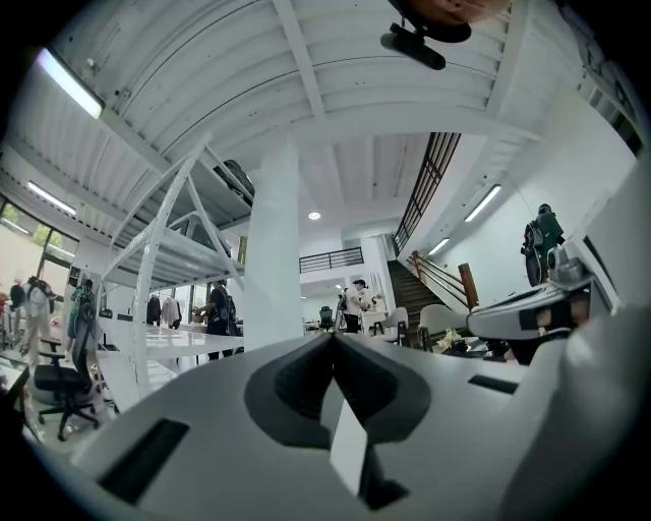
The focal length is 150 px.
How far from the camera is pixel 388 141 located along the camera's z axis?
13.921ft

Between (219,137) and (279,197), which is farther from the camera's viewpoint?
(219,137)

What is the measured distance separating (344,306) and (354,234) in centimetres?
435.8

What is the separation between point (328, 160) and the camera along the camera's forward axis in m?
4.793

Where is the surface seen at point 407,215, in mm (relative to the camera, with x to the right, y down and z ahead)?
(2506, -1440, 4539)

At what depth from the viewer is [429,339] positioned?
36.42 inches

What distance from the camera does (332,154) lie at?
4.592 meters

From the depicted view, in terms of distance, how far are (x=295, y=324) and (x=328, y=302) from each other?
6.044m

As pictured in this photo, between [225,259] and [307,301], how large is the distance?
20.770 ft

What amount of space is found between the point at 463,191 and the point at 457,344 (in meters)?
3.088

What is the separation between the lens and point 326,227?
271.46 inches

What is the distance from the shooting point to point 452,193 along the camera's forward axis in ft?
7.059

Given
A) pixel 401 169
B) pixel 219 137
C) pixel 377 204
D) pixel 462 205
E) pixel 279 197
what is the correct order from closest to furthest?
pixel 279 197, pixel 219 137, pixel 462 205, pixel 401 169, pixel 377 204

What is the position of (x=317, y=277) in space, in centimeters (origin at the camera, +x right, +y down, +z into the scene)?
(-47.7, 72.7, 638.0)

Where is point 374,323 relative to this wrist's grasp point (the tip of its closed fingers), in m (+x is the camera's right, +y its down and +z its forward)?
(0.666, 0.884, 2.028)

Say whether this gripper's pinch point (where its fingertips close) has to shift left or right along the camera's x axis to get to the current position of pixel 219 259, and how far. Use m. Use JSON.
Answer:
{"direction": "left", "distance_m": 0.578}

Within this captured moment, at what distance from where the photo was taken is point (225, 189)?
75.9 cm

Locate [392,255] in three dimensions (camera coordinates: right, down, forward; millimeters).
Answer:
(2578, -166, 6058)

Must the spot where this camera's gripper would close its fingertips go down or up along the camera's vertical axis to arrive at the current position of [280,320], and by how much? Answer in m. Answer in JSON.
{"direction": "down", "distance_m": 0.210}

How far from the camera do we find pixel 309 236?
274.05 inches

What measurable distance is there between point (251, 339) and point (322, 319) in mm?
5066

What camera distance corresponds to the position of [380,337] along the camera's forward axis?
186.1 centimetres

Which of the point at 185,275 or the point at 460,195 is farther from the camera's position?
the point at 460,195

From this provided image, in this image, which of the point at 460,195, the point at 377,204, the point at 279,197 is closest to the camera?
the point at 279,197

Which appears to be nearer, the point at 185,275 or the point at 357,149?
the point at 185,275

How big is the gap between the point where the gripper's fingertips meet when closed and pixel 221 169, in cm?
100.7

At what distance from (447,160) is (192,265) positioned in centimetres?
374.6
